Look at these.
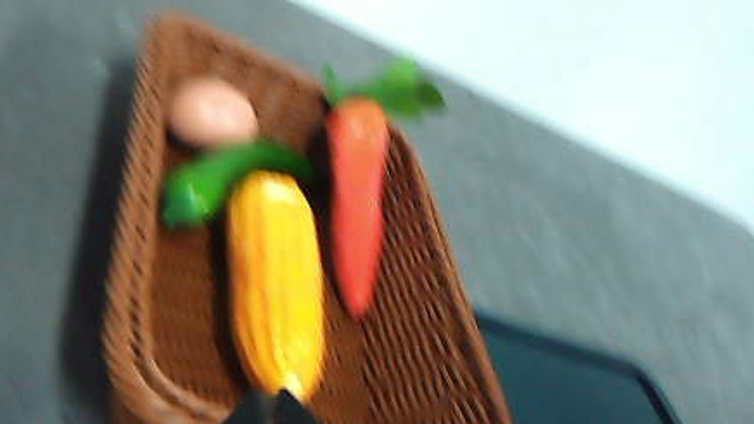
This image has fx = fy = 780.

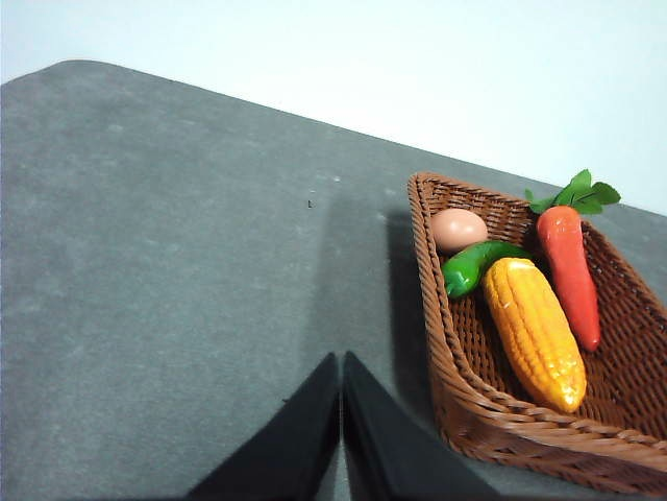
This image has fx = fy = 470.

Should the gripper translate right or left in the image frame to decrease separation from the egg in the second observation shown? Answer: Right.
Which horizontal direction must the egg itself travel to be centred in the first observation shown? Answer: Right.
